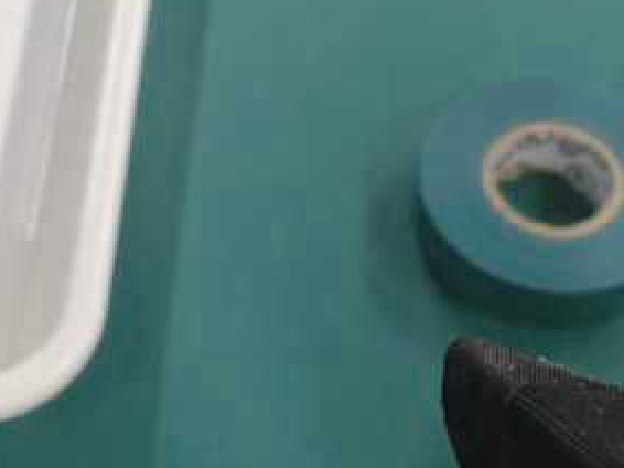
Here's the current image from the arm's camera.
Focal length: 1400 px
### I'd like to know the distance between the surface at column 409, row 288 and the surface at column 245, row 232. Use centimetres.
4.7 centimetres.

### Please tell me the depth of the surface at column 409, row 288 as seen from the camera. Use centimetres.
37.9 centimetres.

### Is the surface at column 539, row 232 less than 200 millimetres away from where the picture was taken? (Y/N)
N.

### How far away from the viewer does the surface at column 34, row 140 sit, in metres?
0.395 metres.

